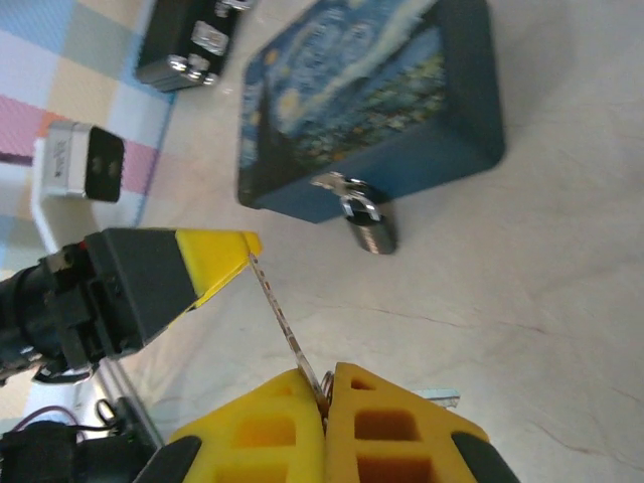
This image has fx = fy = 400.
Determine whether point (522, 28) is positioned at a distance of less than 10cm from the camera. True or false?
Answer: false
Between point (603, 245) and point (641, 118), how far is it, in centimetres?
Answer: I'd say 6.2cm.
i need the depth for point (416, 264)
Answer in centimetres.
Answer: 25.8cm from the camera.
